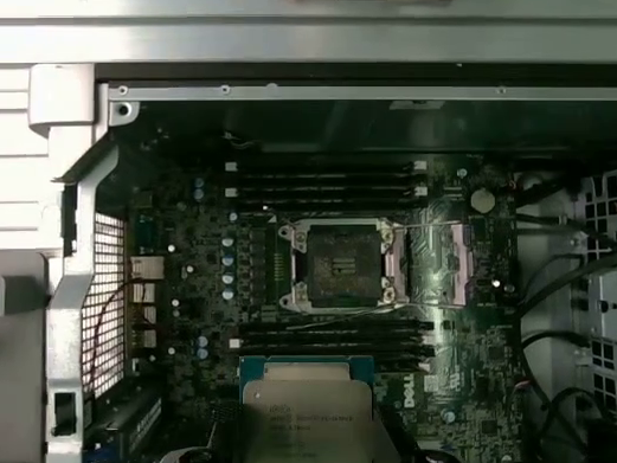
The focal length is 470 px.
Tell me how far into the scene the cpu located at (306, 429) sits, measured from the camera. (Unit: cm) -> Around 15.2 cm
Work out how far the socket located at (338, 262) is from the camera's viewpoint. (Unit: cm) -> Around 37.6 cm
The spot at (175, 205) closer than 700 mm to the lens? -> Yes
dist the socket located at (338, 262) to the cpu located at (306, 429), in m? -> Around 0.229 m
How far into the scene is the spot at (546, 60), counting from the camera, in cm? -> Around 43.0 cm
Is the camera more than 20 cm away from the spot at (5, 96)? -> Yes
